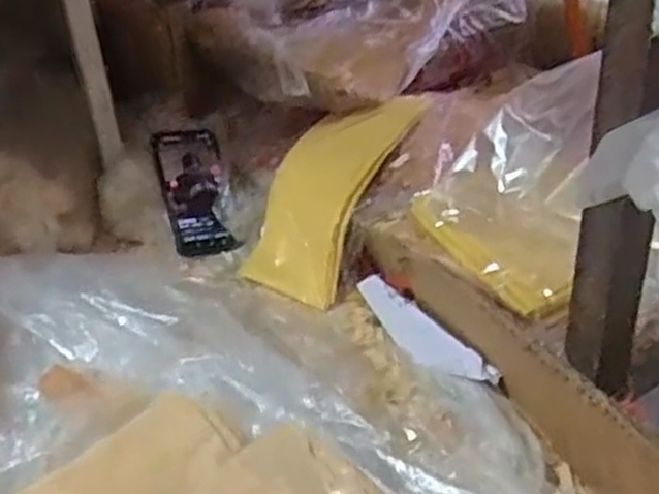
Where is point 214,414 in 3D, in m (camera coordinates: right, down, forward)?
(-0.095, 0.139, 0.666)

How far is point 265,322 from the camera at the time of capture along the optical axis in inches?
28.77

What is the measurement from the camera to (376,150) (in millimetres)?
887

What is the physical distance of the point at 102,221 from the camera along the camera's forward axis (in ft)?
3.014

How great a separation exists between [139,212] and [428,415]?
0.403m

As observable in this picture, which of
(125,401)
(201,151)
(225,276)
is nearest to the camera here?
(125,401)

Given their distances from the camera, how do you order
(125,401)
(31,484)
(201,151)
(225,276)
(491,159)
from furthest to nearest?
(201,151) > (225,276) > (491,159) > (125,401) > (31,484)

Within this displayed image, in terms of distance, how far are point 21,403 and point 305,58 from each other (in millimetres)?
459

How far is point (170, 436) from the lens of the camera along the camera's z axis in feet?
2.043

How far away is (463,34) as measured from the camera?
1.048 metres

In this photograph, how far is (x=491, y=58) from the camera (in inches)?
42.63

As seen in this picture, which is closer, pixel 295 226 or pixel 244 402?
pixel 244 402

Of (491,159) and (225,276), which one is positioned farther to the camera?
(225,276)

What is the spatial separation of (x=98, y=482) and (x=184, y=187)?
394mm

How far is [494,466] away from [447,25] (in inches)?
24.32

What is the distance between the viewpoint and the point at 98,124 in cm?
89.1

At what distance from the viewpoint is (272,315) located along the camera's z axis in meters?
0.747

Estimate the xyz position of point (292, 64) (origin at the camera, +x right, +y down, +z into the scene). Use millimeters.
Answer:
(-40, -198, 884)

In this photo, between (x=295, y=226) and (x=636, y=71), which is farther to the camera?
(x=295, y=226)

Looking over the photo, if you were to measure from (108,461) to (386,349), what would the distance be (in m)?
0.270

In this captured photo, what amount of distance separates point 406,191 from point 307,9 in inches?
10.45

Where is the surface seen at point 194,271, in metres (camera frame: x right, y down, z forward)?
(-0.148, 0.027, 0.890)

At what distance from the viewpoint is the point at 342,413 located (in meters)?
0.649
